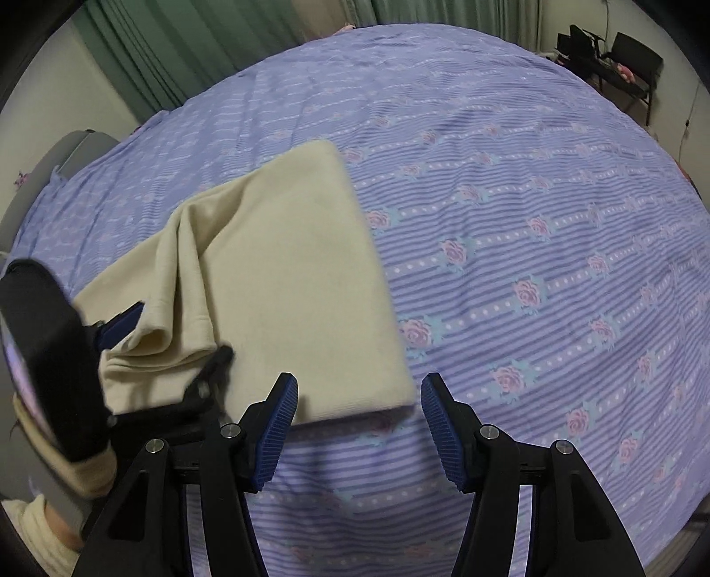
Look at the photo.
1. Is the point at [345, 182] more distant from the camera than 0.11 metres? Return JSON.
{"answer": true}
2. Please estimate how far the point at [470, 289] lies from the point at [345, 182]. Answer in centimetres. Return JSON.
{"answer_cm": 14.4}
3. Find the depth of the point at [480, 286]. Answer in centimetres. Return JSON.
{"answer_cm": 18.2}
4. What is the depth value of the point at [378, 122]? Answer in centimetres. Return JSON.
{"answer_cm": 27.9}
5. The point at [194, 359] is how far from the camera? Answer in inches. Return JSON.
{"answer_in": 7.1}
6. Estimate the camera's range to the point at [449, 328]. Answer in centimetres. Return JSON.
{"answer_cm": 17.5}
